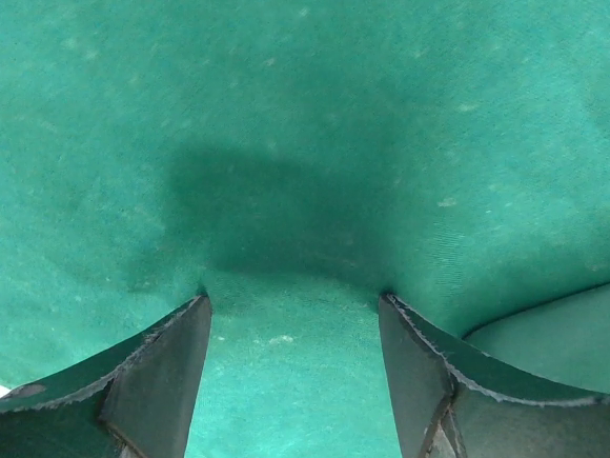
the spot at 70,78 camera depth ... 10.4 cm
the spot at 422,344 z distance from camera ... 9.6 cm
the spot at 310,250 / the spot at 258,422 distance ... 11.0 cm
